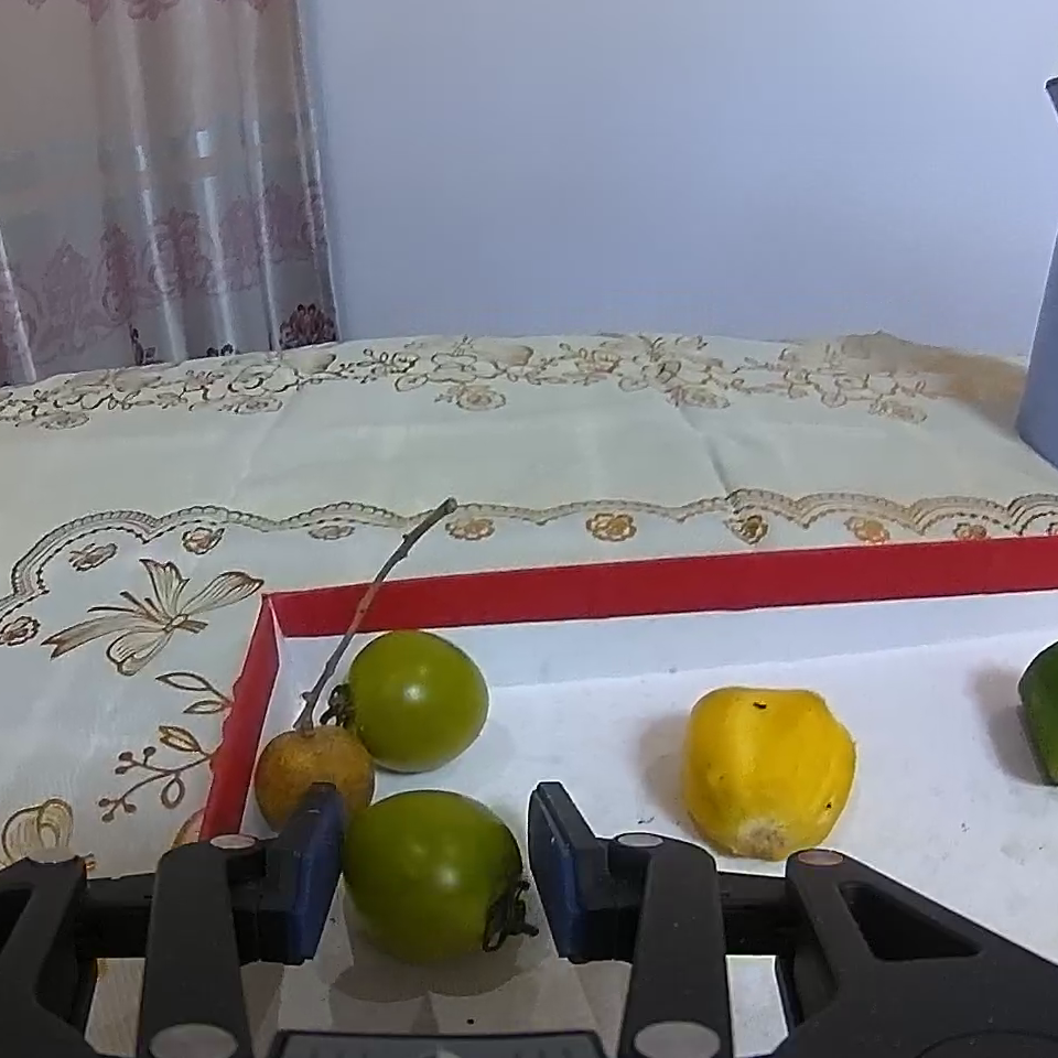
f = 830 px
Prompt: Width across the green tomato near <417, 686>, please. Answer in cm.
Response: 3.2

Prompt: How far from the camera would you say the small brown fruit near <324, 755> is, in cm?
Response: 17.8

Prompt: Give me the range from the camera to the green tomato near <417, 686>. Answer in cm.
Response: 19.0

